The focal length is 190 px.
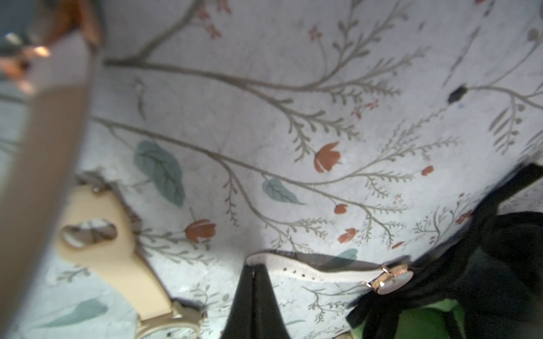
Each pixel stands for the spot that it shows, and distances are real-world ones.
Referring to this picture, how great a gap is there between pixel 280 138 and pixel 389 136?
0.044 m

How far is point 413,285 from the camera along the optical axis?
15.3 centimetres

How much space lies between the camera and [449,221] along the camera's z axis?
0.126 meters

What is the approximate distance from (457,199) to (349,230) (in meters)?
0.073

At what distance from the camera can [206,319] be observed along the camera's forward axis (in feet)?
0.370

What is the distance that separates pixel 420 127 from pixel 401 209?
0.048 meters

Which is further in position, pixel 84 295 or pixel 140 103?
pixel 84 295

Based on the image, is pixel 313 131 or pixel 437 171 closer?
pixel 313 131

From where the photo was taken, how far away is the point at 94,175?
0.052 m

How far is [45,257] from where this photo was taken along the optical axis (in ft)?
0.198

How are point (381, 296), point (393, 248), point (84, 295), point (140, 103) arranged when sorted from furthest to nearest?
1. point (381, 296)
2. point (393, 248)
3. point (84, 295)
4. point (140, 103)

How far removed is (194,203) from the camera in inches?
2.58

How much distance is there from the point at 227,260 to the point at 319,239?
46mm

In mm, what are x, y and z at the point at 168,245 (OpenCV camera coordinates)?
(-34, 28, 72)

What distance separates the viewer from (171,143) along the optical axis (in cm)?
5.3

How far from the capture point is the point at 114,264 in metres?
0.069

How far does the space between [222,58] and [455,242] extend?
8.14 inches

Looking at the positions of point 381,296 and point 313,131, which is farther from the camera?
point 381,296

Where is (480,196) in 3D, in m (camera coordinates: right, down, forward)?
(0.140, 0.017, 0.120)

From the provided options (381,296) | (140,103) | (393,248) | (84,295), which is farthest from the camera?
(381,296)

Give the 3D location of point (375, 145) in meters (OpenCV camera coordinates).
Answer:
(0.045, -0.008, 0.073)

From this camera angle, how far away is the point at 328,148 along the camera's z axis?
0.222ft

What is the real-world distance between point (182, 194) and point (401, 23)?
78 mm
